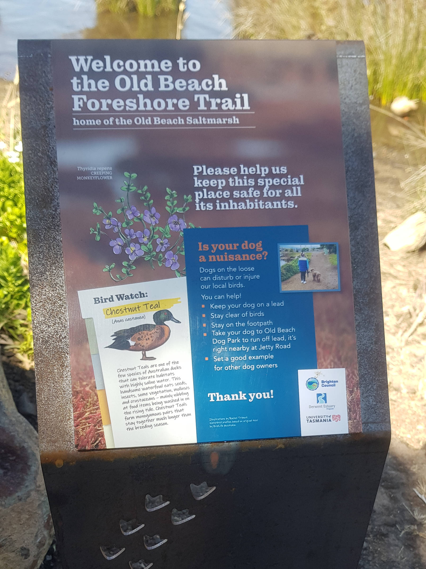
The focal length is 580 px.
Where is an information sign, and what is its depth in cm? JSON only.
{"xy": [205, 239], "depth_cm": 79.5}
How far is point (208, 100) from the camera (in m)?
0.79
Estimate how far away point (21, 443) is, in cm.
96.3
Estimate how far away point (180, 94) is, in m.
0.79
